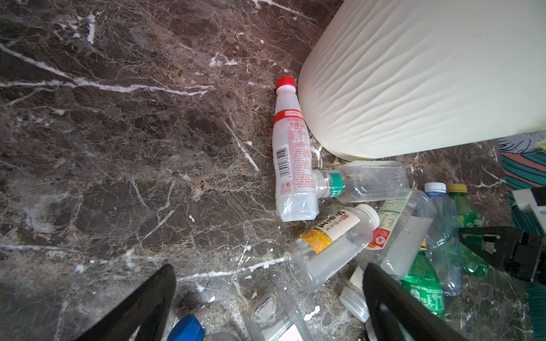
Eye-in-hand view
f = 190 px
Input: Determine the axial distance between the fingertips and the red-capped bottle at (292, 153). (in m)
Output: 0.167 meters.
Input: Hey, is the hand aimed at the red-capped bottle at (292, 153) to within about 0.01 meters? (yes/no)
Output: No.
